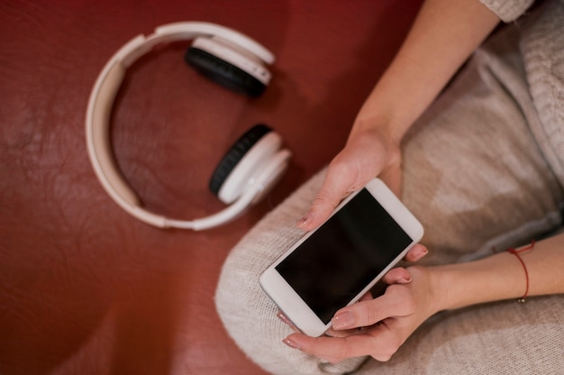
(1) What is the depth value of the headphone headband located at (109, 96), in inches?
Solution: About 22.0in.
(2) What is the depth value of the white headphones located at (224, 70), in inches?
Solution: About 22.3in.
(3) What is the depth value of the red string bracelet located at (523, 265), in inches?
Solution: About 19.9in.
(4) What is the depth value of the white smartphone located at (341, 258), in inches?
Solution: About 19.2in.
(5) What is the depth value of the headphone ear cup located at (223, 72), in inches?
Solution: About 22.3in.
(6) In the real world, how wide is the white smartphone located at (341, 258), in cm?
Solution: About 6.4cm.
